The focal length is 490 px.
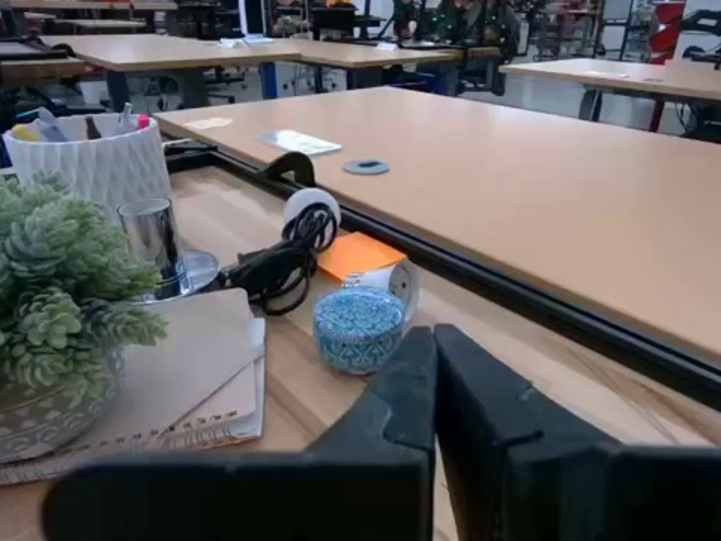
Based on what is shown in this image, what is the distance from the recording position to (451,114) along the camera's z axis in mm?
1110

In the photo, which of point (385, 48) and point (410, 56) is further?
point (385, 48)

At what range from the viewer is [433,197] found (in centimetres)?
62.5

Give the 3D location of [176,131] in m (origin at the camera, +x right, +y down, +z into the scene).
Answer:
(-0.380, -0.288, 1.025)

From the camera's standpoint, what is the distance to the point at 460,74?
3297mm

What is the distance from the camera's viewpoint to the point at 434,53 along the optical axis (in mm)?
2892

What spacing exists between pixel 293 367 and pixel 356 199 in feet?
1.087

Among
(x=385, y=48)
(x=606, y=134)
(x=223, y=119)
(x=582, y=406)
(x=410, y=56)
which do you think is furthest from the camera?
(x=385, y=48)

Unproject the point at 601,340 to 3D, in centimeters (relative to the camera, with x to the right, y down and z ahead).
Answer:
(17.9, 5.2, 34.9)

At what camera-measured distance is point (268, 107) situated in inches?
45.84

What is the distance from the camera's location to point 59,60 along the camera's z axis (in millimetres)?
1890

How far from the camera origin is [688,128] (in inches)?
97.23

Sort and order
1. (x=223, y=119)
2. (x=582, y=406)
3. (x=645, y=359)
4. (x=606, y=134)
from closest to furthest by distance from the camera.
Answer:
(x=582, y=406)
(x=645, y=359)
(x=606, y=134)
(x=223, y=119)

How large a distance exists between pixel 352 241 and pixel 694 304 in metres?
0.310

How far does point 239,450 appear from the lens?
10.60 inches

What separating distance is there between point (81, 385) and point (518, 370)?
259 millimetres

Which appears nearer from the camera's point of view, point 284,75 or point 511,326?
point 511,326

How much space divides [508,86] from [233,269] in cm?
363.2

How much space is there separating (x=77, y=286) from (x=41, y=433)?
73 mm

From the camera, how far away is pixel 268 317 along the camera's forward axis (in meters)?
0.379

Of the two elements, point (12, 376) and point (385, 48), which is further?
point (385, 48)

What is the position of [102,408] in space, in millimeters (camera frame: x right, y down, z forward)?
(-141, 75, 273)

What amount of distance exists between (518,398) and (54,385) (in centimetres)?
24.3
